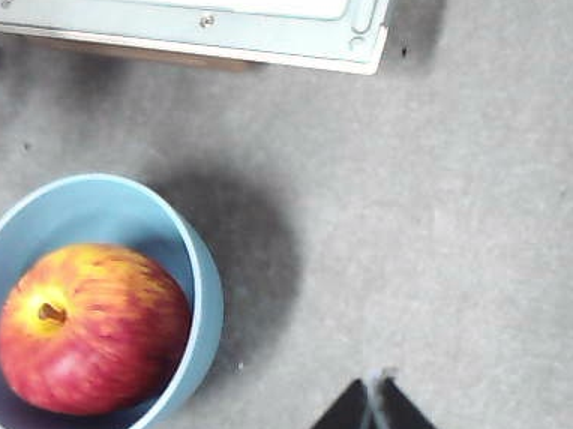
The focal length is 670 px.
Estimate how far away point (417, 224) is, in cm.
31.5
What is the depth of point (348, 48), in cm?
29.2
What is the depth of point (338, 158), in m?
0.334
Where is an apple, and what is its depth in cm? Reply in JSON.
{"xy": [90, 329], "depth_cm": 27.8}
